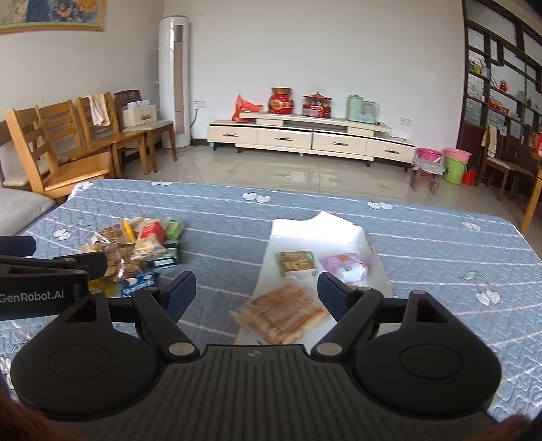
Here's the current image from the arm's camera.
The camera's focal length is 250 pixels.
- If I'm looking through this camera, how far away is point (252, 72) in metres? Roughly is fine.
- 2.6 m
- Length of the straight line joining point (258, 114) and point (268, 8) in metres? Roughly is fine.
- 1.3 m
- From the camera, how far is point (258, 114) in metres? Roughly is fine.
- 2.6 m
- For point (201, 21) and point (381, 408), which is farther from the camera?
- point (201, 21)
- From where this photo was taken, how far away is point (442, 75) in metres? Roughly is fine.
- 2.0 m
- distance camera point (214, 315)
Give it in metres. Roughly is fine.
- 0.3 m
